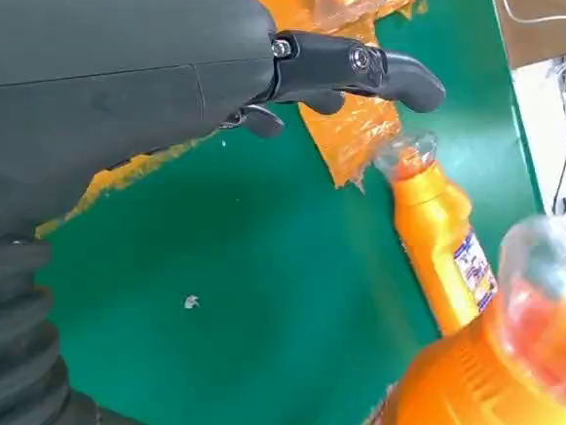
- For this image, determine the depth of the spot at [218, 154].
- Roughly 0.309 meters.
- At what distance from the camera does the spot at [175, 237] appear?
- 0.286 meters from the camera.
- Length of the straight line joining the spot at [454, 234] and the spot at [218, 154]?
- They're about 0.225 meters apart.
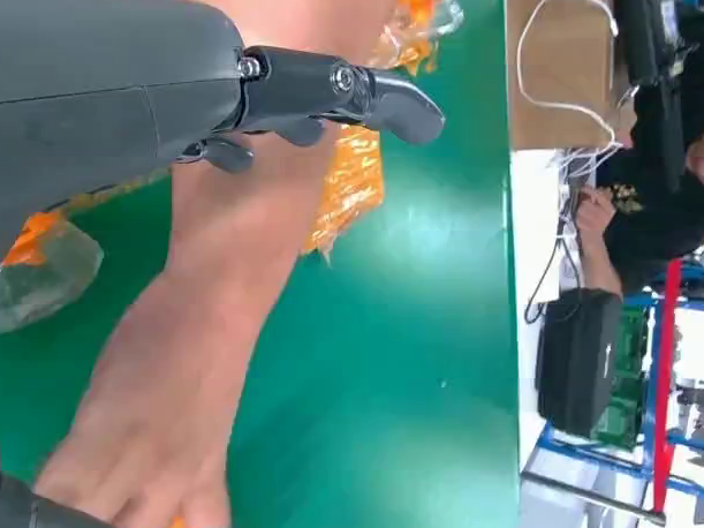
- For this image, determine the depth of the spot at [659, 191].
- Roughly 1.062 meters.
- At what distance from the camera does the spot at [534, 28] appear?
- 0.635 meters from the camera.
- Length of the straight line joining the spot at [52, 356] and the spot at [361, 142]?
- They're about 0.293 meters apart.
